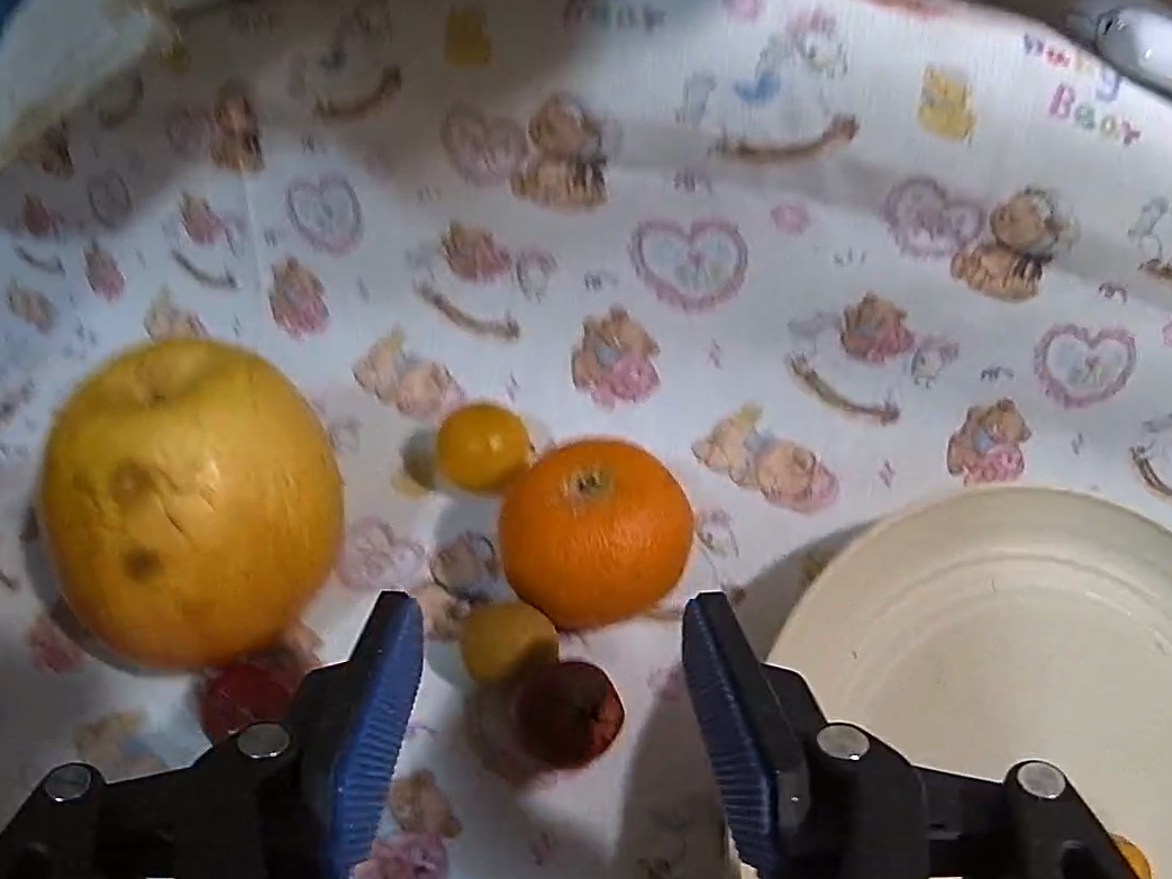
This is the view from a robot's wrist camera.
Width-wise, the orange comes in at 0.05 m.
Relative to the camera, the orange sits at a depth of 0.16 m.
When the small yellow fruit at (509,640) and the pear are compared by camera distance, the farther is the small yellow fruit.
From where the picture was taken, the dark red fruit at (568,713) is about 0.14 m away.
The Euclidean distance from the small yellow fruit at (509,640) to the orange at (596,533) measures 0.03 m.
